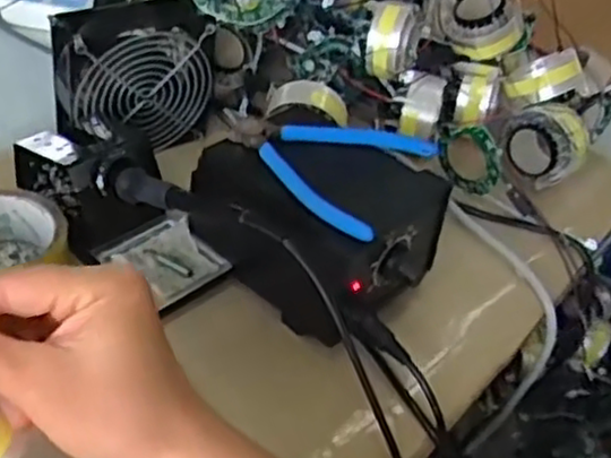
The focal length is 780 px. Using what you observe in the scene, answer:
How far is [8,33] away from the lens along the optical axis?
2.516 ft

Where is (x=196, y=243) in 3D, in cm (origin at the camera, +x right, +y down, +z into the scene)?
(-7.8, 1.0, 54.7)

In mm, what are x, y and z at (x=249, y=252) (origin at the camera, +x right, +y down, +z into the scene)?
(-39, 16, 534)

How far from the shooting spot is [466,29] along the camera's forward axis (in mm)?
705

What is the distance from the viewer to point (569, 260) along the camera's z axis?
0.616m

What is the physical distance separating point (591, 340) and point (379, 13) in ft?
1.727

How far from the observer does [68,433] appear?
32.2cm

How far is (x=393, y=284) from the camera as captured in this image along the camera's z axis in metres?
0.502

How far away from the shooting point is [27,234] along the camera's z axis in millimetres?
542

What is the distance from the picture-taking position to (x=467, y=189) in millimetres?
651

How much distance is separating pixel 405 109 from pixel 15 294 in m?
0.409

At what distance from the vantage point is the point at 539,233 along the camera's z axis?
62.1cm

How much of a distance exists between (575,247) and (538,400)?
0.347 metres

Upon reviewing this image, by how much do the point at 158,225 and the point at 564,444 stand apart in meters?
0.565

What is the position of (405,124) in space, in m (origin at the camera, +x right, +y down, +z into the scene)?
(0.084, -0.088, 0.660)

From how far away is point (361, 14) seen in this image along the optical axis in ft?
2.238
